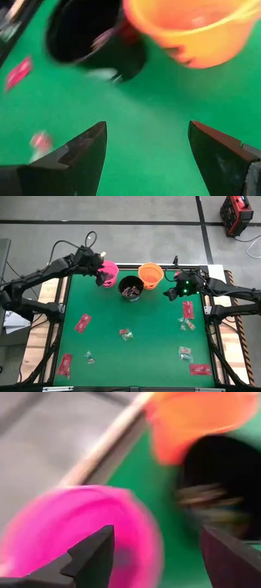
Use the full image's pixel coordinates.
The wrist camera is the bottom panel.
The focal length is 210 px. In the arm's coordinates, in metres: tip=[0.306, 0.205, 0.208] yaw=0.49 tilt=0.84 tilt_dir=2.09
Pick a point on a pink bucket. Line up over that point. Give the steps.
Pink bucket: at (71, 536)
Spot straight below the gripper: (154, 584)
Offset right in the picture: about -0.113 m
Offset up in the picture: about 0.057 m
Picture right, in the arm's axes = (cos(yaw), sin(yaw)) = (cos(0.49), sin(0.49)) = (0.882, 0.471)
Picture up, in the arm's axes = (-sin(yaw), cos(yaw)) = (-0.471, 0.882)
Move = offset right * picture right + offset up * picture up = -0.113 * (0.882, 0.471) + 0.057 * (-0.471, 0.882) = (-0.127, -0.003) m
New position = tip + move = (0.306, 0.205) + (-0.127, -0.003) = (0.179, 0.202) m
Distance to move = sqrt((-0.127)^2 + (-0.003)^2) = 0.127 m
Lined up already (within 0.02 m)? 0.127 >= 0.02, so no
